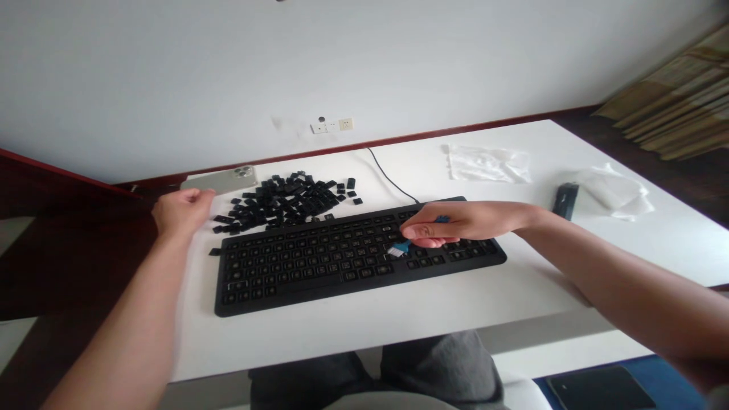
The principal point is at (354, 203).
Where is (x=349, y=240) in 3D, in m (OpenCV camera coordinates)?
(-0.008, 0.078, 0.283)

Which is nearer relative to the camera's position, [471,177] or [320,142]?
[471,177]

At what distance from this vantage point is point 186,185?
0.386 metres

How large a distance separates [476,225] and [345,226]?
18.6 centimetres

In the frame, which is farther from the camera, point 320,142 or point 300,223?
point 320,142

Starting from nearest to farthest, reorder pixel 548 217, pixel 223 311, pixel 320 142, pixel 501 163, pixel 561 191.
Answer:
pixel 548 217
pixel 223 311
pixel 561 191
pixel 501 163
pixel 320 142

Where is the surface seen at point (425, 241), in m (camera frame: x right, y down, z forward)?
(0.086, 0.060, 0.215)

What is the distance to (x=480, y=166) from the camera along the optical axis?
364 millimetres

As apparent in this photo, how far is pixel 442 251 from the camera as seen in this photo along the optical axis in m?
0.267

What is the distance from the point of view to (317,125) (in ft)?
3.593

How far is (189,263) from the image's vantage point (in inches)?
11.76

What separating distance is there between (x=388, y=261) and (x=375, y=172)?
23.0 centimetres

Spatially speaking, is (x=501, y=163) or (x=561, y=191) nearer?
(x=561, y=191)

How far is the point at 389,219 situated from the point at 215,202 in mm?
350

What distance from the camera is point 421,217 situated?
8.44 inches

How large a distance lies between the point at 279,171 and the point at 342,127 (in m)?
0.908

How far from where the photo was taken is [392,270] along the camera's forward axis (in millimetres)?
255

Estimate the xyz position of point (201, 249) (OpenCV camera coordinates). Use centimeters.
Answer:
(-27.1, 10.7, 31.2)

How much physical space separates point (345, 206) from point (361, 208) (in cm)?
3.2

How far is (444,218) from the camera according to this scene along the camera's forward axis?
0.662 feet

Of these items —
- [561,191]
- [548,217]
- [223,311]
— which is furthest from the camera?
[561,191]

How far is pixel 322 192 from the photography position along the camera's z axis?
35.6 cm

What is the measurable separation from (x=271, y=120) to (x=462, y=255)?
1.251 m
